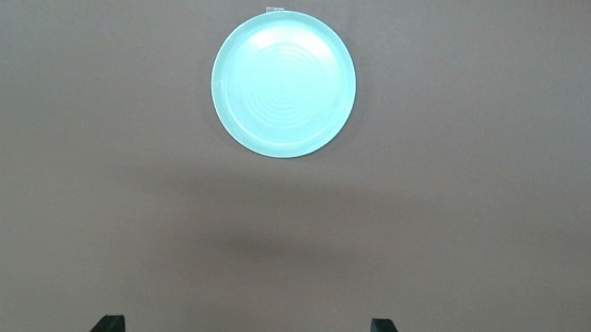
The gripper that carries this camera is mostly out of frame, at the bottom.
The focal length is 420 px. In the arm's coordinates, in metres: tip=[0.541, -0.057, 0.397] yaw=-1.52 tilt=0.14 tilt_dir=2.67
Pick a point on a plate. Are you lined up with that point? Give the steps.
Plate: at (284, 82)
Spot straight below the gripper: (287, 156)
Offset right in the image: about -0.002 m
Offset up in the image: about 0.095 m
Image right, in the arm's axes = (cos(yaw), sin(yaw)) = (cos(-1.52), sin(-1.52)) = (0.051, -0.999)
Image up, in the arm's axes = (-sin(yaw), cos(yaw)) = (0.999, 0.051)
Move = offset right * image right + offset up * image up = -0.002 * (0.051, -0.999) + 0.095 * (0.999, 0.051) = (0.095, 0.007) m
Target = tip + move = (0.541, -0.057) + (0.095, 0.007) = (0.636, -0.050) m
Length of the move = sqrt(0.095^2 + 0.007^2) = 0.095 m
Lined up (within 0.02 m)? 0.095 >= 0.02, so no
